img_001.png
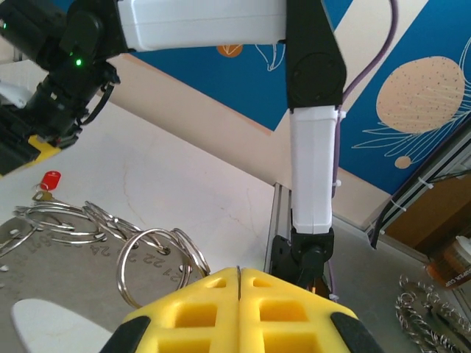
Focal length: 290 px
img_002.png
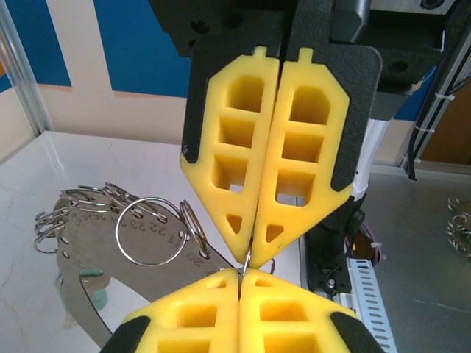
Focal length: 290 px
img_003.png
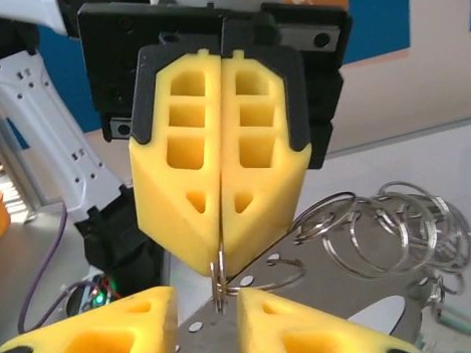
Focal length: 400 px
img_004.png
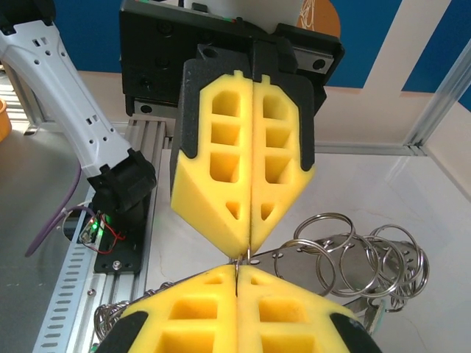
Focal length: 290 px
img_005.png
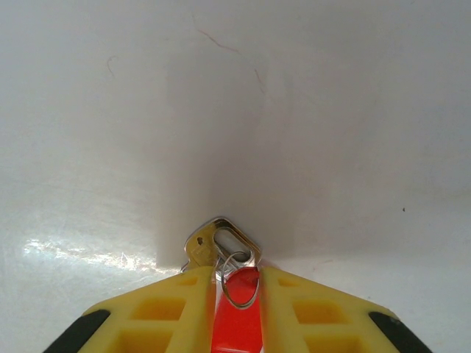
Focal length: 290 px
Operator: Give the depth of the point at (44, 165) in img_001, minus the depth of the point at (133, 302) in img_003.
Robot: 16.0 inches
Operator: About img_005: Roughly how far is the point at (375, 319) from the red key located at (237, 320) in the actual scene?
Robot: about 2.1 inches
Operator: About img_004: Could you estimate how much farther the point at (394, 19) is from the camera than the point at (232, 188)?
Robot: about 20.2 inches
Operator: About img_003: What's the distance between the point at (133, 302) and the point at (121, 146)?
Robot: about 28.6 inches
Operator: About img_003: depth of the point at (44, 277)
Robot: about 23.6 inches
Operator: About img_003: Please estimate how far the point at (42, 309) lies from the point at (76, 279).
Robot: about 2.5 inches
